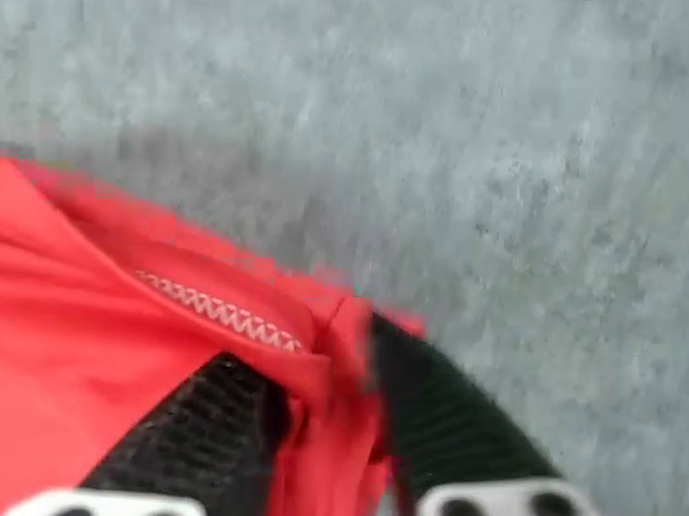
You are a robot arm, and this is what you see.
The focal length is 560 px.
| the spot at pixel (327, 224) depth (from camera) | 157 millimetres |
| measured depth of the red shirt at (94, 331) | 138 millimetres |
| spatial distance the red shirt at (94, 331) to the spot at pixel (315, 14) | 101 millimetres |
